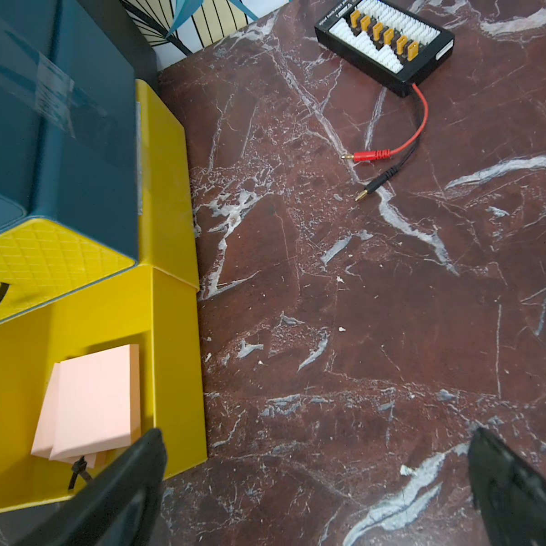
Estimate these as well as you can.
- If the image were rotated 180 degrees, which side would the black charging board near x=436, y=52 be on, left or right?
- left
- Going by the picture, should the bottom yellow drawer near x=138, y=308 be shifted right or left to make it less off-centre?
- right
